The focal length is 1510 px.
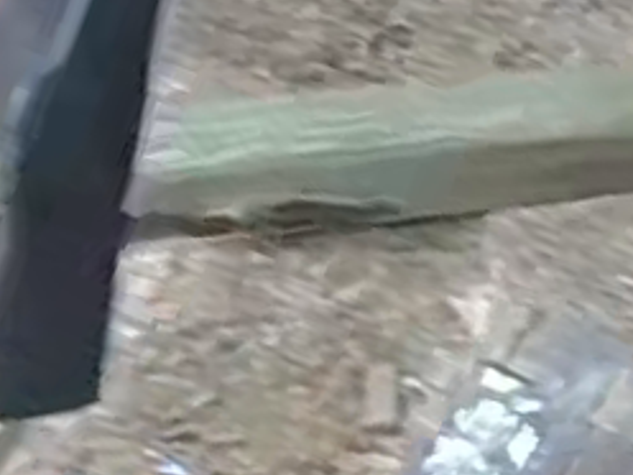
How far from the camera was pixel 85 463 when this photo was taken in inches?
43.30

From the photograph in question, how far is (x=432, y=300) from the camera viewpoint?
3.695 feet

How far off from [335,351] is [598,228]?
0.219m

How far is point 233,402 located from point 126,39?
0.983m

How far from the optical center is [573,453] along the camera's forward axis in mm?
544

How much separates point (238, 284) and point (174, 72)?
18.1 cm

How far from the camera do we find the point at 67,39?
0.484 feet

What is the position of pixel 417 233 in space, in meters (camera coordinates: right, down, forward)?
(0.079, -0.003, 1.177)

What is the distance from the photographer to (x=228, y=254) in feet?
3.827

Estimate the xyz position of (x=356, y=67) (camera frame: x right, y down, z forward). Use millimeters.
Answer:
(32, -137, 1215)

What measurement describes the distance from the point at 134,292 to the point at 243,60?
208mm

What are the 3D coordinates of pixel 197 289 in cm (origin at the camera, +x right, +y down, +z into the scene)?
(-9.0, 3.9, 115.5)

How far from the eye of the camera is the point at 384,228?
1179mm

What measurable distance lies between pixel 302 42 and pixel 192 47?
0.088 m

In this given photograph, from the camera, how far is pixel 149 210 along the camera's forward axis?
1.163 metres

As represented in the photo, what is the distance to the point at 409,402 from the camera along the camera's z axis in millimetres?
1096

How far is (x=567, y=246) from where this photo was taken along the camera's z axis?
112.7cm

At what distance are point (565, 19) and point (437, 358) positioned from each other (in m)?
0.306
